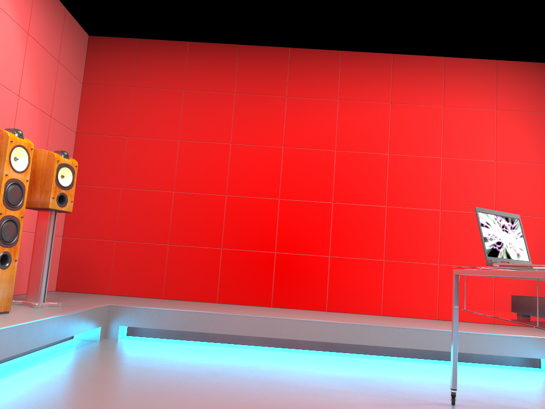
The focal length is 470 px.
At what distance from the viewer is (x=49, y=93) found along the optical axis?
13.1 ft

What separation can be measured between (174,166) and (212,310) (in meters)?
1.50

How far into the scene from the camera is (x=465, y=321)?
425cm

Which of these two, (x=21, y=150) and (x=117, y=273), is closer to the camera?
(x=21, y=150)

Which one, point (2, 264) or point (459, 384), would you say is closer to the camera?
point (2, 264)

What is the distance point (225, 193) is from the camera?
4442mm

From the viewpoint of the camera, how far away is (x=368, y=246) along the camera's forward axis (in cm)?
435

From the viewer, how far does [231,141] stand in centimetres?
451

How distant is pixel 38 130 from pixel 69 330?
182 centimetres

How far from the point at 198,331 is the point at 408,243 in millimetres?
2076

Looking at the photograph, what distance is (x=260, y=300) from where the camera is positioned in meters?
4.31

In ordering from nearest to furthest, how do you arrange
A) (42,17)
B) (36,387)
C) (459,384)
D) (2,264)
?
(36,387) < (2,264) < (459,384) < (42,17)

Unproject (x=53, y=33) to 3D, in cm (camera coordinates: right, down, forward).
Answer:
(-185, -144, 400)

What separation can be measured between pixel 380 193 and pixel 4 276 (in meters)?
3.11

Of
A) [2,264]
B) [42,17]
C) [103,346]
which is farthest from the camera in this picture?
[42,17]

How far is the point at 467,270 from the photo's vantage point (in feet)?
7.51

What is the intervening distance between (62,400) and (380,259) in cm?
302

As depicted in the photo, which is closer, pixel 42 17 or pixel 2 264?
pixel 2 264

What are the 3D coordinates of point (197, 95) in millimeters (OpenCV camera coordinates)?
(-730, -1060, 4572)

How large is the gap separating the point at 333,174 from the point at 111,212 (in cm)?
212

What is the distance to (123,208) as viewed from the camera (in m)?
4.44

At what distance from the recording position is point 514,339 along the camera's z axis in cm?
345

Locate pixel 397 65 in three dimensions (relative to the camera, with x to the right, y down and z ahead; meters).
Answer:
(1.21, -1.35, 4.57)
